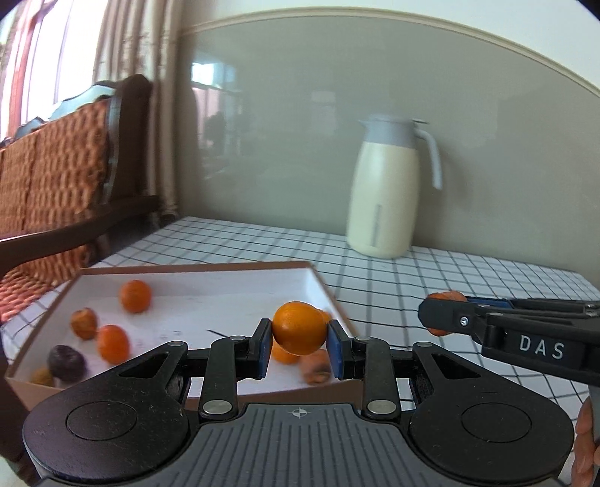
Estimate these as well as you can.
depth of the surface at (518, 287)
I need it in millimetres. The distance from the camera to the surface at (518, 287) is 435mm.
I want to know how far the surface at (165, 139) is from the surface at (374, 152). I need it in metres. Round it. The distance separating the surface at (165, 139) and the surface at (374, 152) is roughly 0.54m.
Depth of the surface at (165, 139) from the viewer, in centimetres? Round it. Seen from the camera, the surface at (165, 139) lies at a depth of 64cm.
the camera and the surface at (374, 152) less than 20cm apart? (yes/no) no
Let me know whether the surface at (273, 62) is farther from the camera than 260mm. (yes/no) yes
